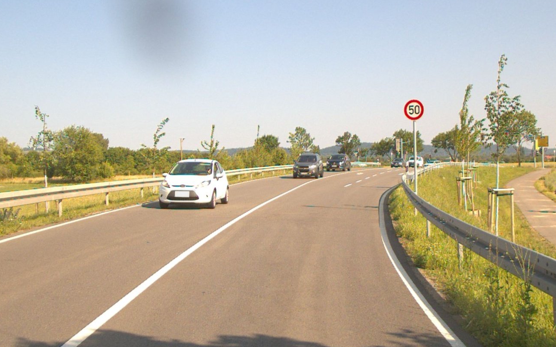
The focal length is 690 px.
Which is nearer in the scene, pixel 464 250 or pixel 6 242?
pixel 464 250

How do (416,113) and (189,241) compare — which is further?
(416,113)

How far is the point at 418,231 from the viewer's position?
1411 centimetres

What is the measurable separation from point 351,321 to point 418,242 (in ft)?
20.0

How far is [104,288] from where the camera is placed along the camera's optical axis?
8046 mm

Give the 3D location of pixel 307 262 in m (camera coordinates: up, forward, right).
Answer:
(-1.27, 10.34, 0.43)

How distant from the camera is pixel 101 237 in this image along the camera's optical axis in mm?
13151

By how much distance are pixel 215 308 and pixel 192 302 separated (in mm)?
472

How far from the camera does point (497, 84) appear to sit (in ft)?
64.8

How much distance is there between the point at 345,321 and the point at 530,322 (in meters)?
1.75

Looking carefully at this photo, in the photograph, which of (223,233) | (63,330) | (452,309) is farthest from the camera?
(223,233)

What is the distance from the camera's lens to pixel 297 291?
26.5ft

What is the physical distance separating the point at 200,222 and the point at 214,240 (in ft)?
11.1

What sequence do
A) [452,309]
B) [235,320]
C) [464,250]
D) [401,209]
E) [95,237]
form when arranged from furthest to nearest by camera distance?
[401,209] → [95,237] → [464,250] → [452,309] → [235,320]

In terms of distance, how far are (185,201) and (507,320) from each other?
1602cm

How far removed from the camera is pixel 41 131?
24.3 meters

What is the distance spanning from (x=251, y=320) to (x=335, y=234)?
7.68 m

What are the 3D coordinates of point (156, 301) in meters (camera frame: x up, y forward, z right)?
(-1.30, 7.44, -1.29)

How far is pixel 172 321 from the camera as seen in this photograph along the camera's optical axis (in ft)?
21.5

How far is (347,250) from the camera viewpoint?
465 inches

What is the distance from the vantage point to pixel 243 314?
6970 millimetres

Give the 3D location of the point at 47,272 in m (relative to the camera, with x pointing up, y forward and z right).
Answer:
(-1.24, 9.19, -3.04)

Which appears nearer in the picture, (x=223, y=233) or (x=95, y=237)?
(x=95, y=237)
